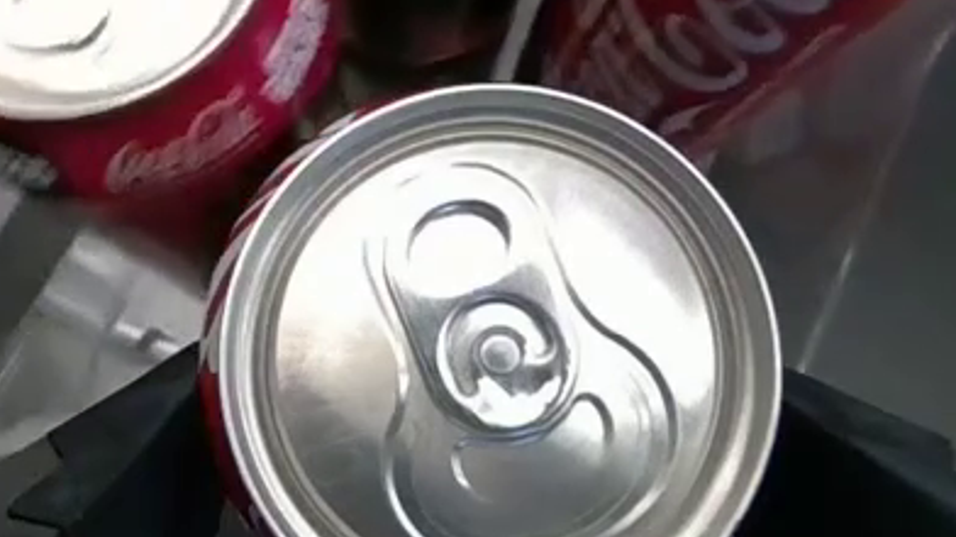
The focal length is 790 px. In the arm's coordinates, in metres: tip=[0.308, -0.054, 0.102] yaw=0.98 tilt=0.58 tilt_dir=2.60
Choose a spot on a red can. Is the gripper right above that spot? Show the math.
Red can: pixel (486, 362)
Going straight down, the gripper lands at: (469, 367)
Offset right in the image ≈ 0.000 m
Offset up in the image ≈ -0.001 m
Image right, in the arm's axes = (cos(yaw), sin(yaw)) = (cos(0.98), sin(0.98)) = (0.557, 0.830)
Image up, in the arm's axes = (-sin(yaw), cos(yaw)) = (-0.830, 0.557)
Move = offset right · image right + offset up · image up = 0.000 · (0.557, 0.830) + (-0.001) · (-0.830, 0.557) = (0.001, -0.001) m
Target = tip + move = (0.308, -0.054) + (0.001, -0.001) = (0.309, -0.055) m
Length of the move = √(0.001² + (-0.001)²) = 0.001 m
Lined up (within 0.02 m)? 0.001 < 0.02, so yes
